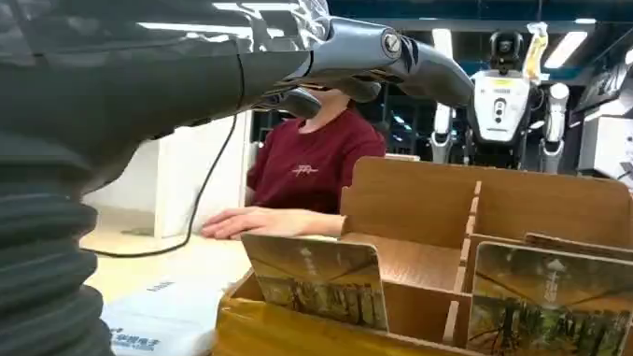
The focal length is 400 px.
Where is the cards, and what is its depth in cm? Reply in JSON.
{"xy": [550, 309], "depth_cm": 15.0}
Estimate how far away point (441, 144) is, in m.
2.063
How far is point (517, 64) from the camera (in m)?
2.005
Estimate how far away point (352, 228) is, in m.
0.321
